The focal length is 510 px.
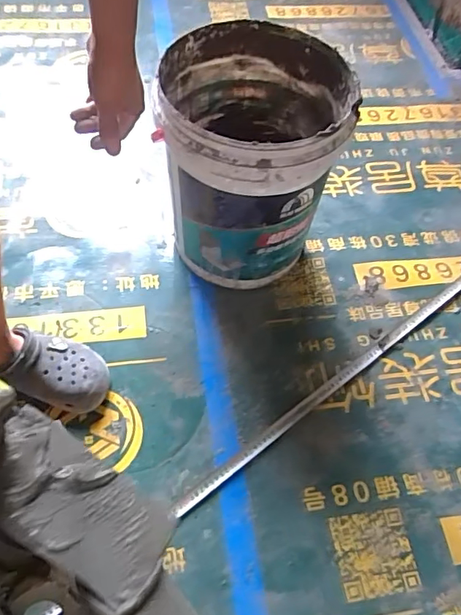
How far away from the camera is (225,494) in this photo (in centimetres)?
78.1

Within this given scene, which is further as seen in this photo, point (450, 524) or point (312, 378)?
point (312, 378)

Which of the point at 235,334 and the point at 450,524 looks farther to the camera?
the point at 235,334

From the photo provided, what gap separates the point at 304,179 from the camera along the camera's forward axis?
73.9 centimetres

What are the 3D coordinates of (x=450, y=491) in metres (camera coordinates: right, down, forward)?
(0.354, 0.296, 0.823)

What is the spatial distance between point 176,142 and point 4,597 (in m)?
0.57

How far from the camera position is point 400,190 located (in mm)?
1163

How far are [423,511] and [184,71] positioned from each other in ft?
2.62

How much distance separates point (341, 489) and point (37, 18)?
4.805 feet

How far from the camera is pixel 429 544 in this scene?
30.48 inches

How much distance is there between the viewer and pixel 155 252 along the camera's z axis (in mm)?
1055

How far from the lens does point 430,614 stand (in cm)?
73.1

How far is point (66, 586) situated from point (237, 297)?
648 mm

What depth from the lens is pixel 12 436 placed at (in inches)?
17.49

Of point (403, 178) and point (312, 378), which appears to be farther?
point (403, 178)

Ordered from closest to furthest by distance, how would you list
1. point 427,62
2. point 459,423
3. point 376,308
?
point 459,423, point 376,308, point 427,62

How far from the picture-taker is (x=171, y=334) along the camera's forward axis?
941 millimetres

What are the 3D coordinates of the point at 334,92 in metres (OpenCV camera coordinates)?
(0.170, -0.352, 0.832)

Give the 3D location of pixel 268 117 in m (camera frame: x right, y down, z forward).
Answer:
(0.072, -0.366, 0.977)

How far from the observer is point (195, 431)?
0.84 meters

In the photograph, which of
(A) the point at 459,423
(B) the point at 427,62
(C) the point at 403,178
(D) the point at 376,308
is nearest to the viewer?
(A) the point at 459,423

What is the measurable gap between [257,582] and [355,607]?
5.68 inches

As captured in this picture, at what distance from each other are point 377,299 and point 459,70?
81.3 cm
